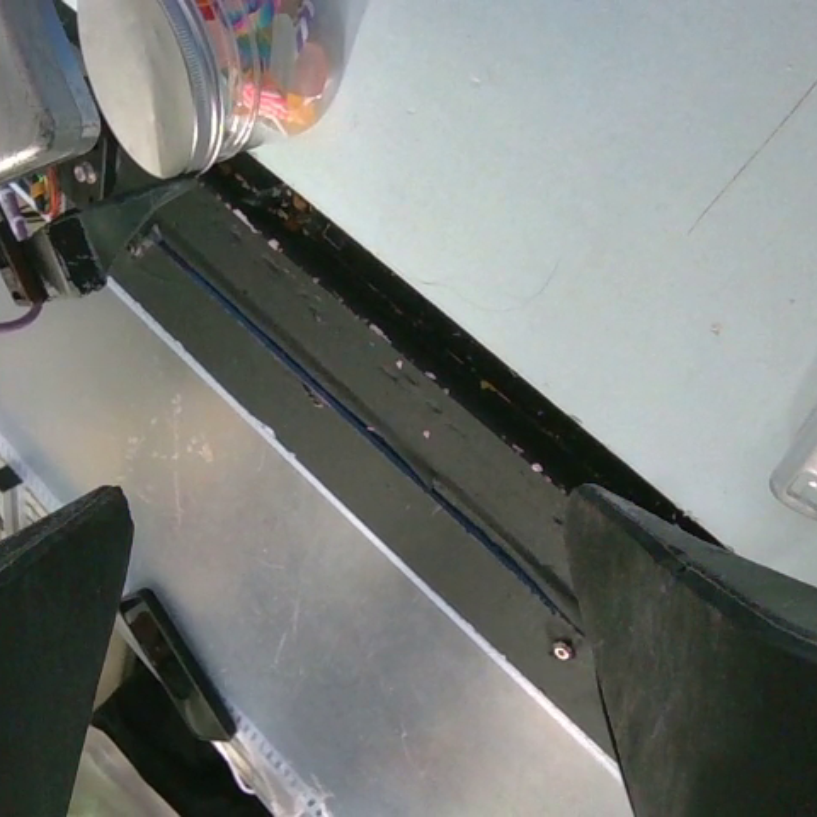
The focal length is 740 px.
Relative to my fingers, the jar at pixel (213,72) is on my left.
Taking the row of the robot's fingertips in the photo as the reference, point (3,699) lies below it.
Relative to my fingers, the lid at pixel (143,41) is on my left.
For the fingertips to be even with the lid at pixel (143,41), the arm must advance 19.4 centimeters.
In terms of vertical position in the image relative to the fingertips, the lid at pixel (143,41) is further up.
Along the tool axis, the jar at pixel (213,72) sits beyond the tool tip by 18.6 centimeters.
